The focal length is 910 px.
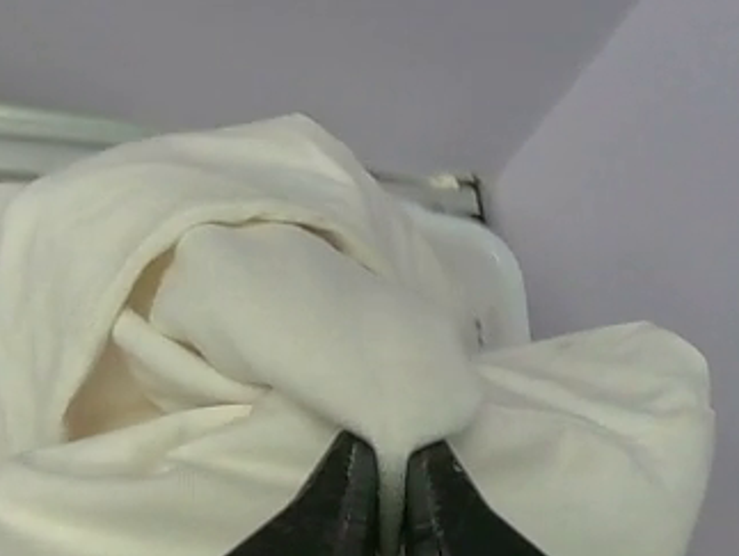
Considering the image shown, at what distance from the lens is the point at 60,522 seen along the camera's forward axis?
0.137 metres

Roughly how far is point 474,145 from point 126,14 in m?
0.262

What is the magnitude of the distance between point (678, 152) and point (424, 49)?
165 millimetres

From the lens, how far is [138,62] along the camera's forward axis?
1.786 feet

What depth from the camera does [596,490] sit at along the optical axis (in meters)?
0.146

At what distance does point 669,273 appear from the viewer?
0.505m

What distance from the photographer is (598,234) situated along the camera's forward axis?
569 millimetres

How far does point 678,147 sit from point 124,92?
333 mm

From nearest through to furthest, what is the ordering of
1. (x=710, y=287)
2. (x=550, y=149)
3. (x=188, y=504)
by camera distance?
(x=188, y=504) < (x=710, y=287) < (x=550, y=149)

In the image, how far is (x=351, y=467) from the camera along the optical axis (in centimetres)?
12.0

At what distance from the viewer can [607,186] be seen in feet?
1.837

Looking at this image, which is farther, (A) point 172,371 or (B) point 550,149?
(B) point 550,149

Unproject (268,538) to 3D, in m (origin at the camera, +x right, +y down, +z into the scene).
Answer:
(-0.011, 0.027, 0.094)

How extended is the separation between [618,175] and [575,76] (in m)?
0.082

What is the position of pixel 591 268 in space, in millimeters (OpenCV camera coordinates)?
(142, -6, 574)

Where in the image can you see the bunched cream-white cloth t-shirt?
(330,326)

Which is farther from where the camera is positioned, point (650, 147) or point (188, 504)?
point (650, 147)

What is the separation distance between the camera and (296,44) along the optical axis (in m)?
0.543
